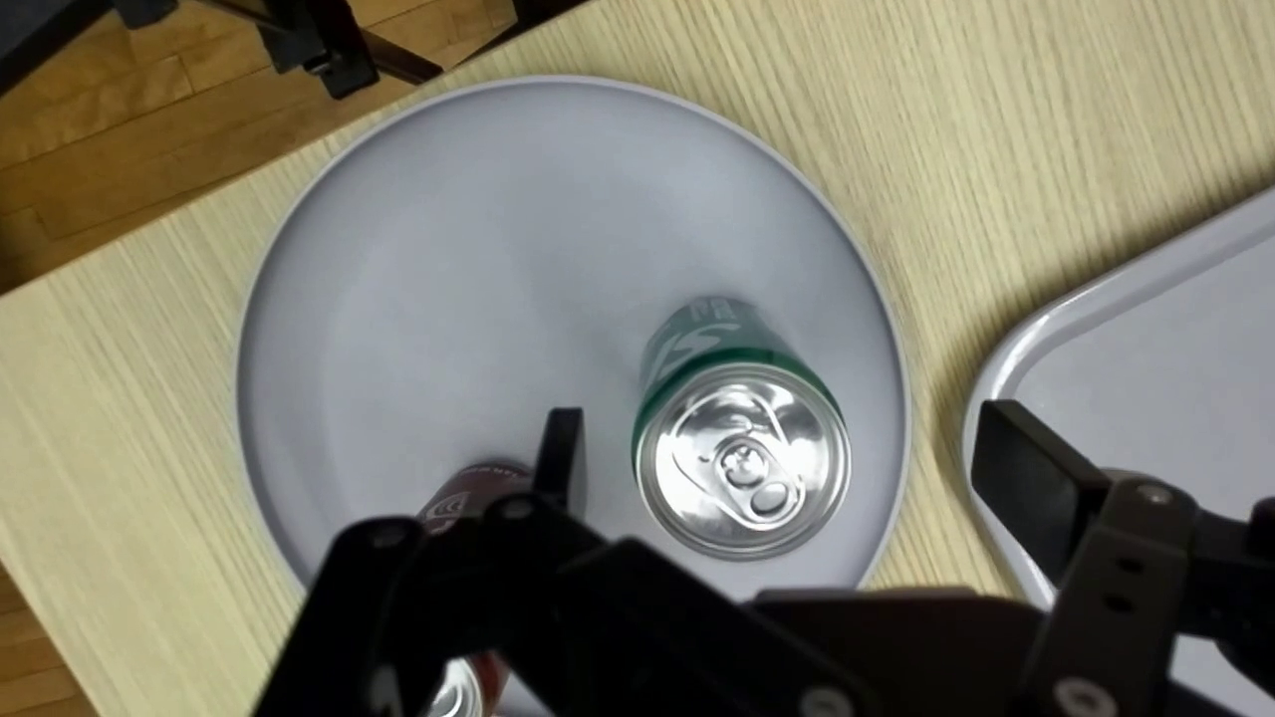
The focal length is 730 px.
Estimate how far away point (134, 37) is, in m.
1.005
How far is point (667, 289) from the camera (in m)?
0.280
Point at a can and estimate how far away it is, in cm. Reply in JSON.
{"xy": [741, 441], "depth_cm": 18.3}
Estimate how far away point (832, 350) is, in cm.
27.6
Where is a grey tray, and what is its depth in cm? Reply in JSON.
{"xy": [1136, 364], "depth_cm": 27.2}
